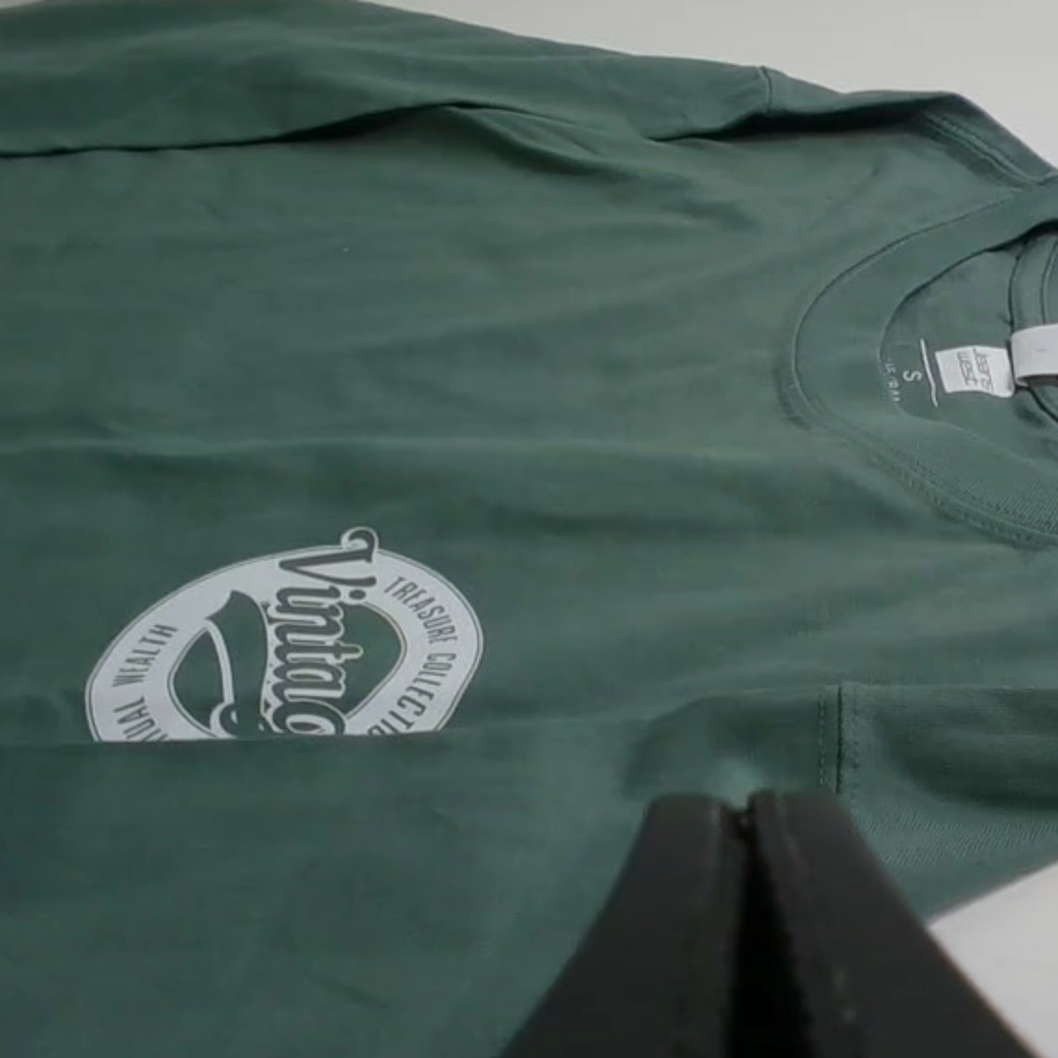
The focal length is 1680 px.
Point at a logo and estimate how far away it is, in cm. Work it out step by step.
Pixel: (312, 641)
Endpoints: (115, 639), (479, 627)
Apparent span = √((479 − 115)² + (639 − 627)²) = 364 px
Physical span ≈ 7.9 cm
Distance from the camera = focal length × physical span / apparent span = 1680 × 7.9 / 364 = 36.5 cm
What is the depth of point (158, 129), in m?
0.58
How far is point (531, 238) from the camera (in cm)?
52.5
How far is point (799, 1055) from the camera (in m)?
0.09
